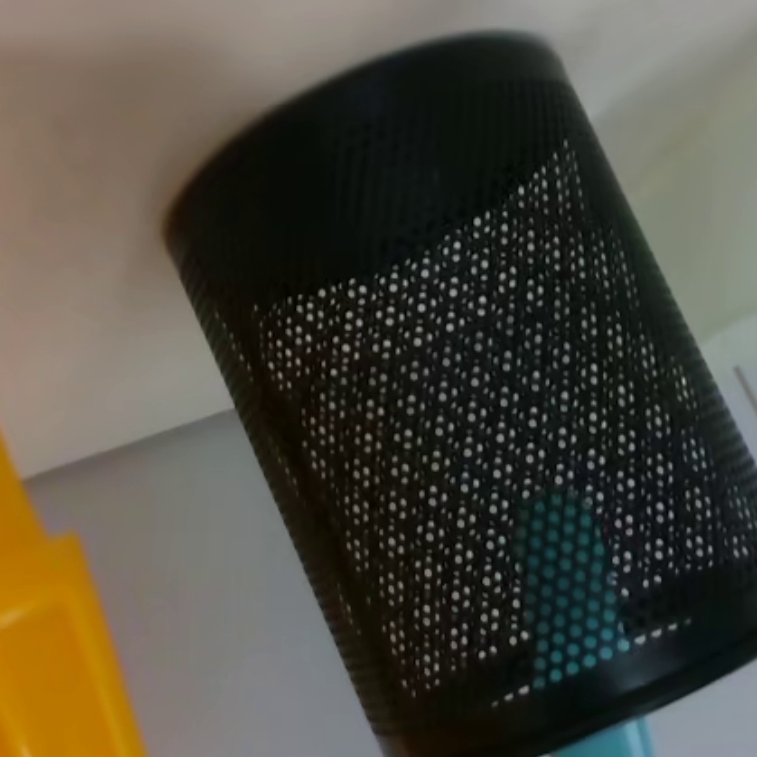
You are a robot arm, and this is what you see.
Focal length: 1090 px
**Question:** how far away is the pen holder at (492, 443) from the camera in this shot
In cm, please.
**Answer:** The camera is 16.2 cm from the pen holder at (492, 443).

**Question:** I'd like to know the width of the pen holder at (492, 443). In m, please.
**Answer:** Around 0.075 m across.

